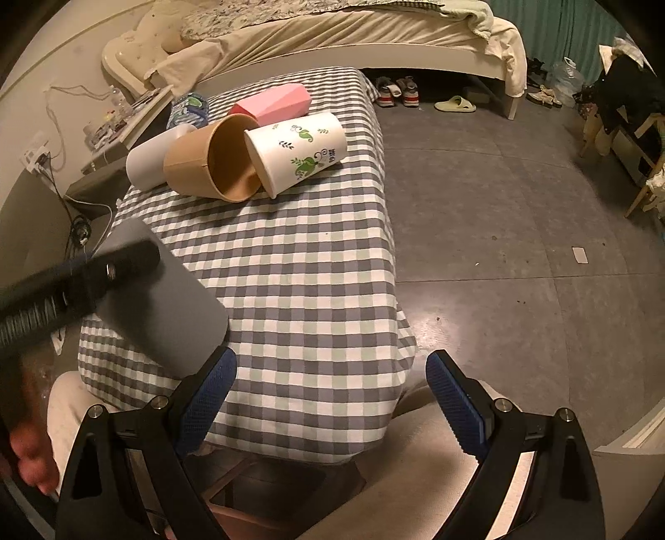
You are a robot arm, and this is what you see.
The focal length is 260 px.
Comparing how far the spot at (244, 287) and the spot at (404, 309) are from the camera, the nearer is the spot at (244, 287).
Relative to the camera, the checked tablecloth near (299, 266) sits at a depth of 7.9 in.
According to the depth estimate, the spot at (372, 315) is 6.9 in from the camera.
